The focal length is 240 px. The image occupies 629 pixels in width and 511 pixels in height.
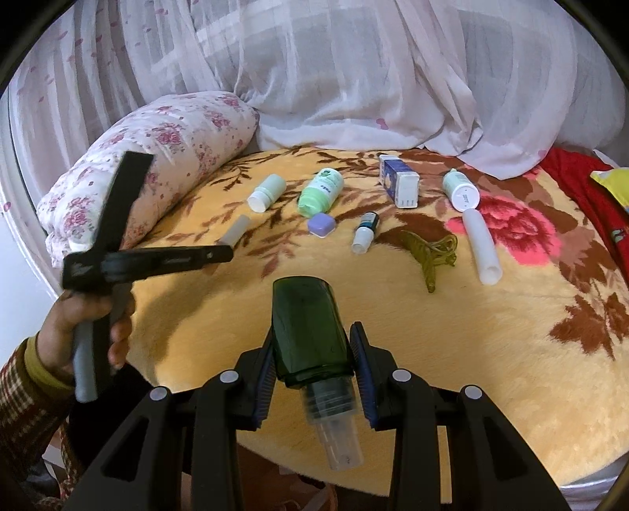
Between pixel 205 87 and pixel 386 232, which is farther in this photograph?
pixel 205 87

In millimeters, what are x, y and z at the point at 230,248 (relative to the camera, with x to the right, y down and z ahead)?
(-97, -28, 259)

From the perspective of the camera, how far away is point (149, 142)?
0.363 meters

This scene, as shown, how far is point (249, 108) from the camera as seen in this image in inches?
24.43

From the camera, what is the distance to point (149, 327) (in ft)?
0.727

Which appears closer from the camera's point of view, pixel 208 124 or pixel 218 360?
pixel 218 360

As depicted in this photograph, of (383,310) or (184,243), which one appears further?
(184,243)

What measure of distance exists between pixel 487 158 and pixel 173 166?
2.211 feet

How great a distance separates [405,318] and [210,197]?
460 mm

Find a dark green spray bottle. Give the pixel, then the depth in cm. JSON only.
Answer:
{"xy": [309, 330], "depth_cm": 9.7}

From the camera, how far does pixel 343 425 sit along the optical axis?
3.20 inches

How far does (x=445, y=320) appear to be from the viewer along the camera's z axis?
17.7 centimetres

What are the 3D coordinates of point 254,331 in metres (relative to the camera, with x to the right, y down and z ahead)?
(-0.051, 0.049, 0.193)

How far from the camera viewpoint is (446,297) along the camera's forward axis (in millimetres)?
204

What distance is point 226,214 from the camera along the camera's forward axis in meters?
0.410

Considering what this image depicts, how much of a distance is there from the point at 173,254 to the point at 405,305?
19.5 cm

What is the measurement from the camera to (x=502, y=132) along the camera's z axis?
346 mm

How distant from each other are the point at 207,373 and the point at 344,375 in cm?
13.6
